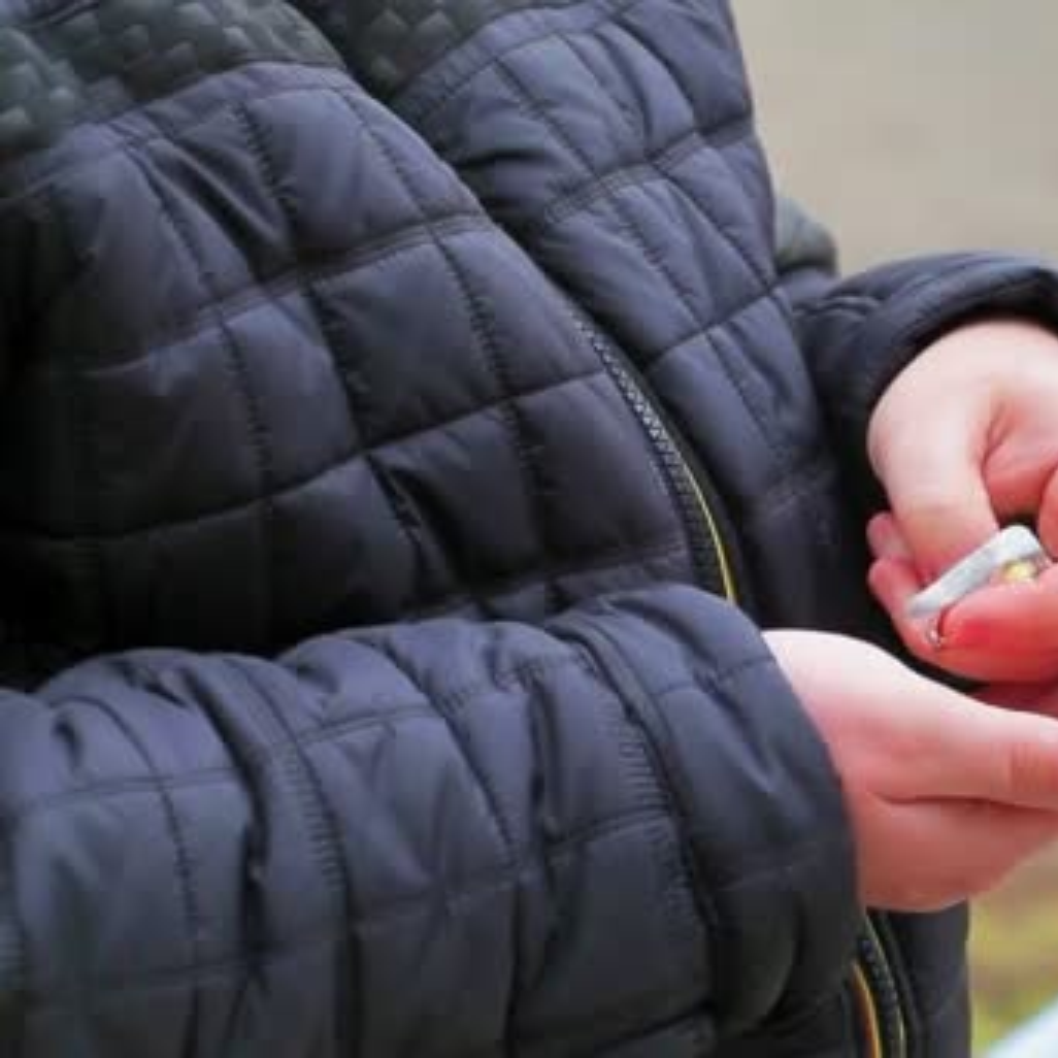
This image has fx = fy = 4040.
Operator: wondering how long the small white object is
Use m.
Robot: 0.05
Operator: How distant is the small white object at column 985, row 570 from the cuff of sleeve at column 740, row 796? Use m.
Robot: 0.13
